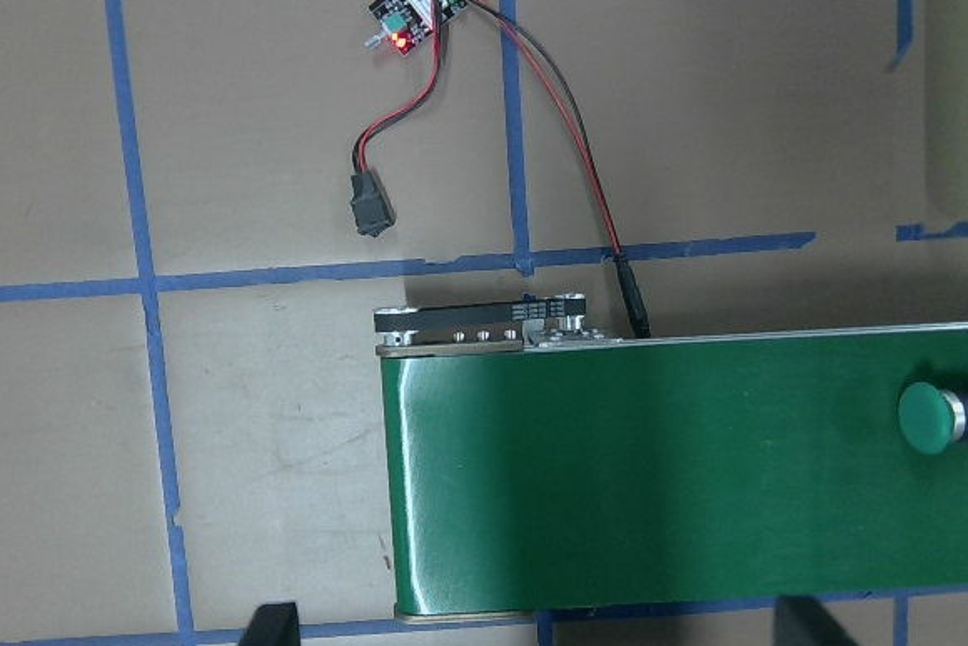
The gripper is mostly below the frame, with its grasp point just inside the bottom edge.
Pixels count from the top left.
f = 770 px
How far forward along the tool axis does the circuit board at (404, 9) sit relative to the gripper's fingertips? roughly 33.4 cm
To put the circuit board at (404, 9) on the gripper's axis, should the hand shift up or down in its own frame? up
